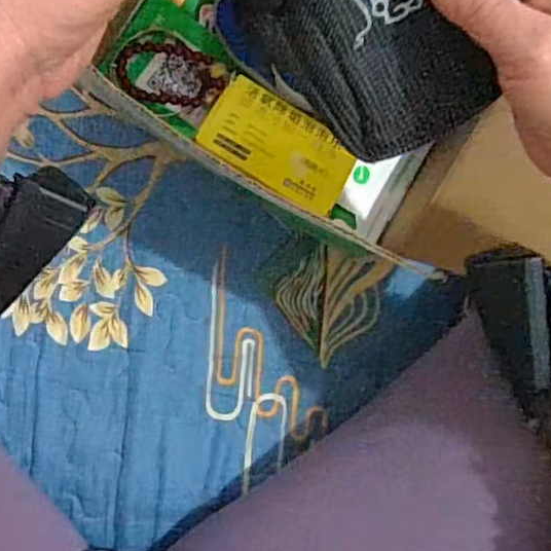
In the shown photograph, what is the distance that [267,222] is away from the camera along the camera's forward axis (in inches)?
18.93

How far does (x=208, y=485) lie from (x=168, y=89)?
0.955 feet

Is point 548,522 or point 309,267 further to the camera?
point 309,267

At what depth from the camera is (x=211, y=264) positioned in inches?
18.56

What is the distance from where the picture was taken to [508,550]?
1.166 ft

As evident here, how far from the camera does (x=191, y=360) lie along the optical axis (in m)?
0.466

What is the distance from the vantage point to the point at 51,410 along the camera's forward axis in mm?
444

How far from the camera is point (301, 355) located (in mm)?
482

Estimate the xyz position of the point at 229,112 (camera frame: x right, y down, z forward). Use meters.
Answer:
(-0.034, -0.114, 0.442)

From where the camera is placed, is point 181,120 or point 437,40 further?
point 181,120

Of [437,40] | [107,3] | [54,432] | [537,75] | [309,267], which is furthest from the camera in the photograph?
[309,267]

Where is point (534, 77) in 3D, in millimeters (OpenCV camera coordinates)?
(106, -83, 280)

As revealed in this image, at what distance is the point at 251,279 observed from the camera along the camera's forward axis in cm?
47.8

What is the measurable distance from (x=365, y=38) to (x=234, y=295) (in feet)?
0.722

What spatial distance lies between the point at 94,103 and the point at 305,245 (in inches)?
7.47

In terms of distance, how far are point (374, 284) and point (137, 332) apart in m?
0.182

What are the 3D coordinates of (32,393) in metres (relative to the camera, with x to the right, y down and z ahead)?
(-0.176, 0.084, 0.442)

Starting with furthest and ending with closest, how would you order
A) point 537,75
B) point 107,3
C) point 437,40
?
point 437,40, point 537,75, point 107,3

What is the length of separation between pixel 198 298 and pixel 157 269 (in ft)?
0.122

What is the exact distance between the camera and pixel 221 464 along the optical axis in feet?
1.536

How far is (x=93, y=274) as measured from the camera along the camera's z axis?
0.453 meters

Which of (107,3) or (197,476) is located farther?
(197,476)

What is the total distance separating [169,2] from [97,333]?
25.0 cm
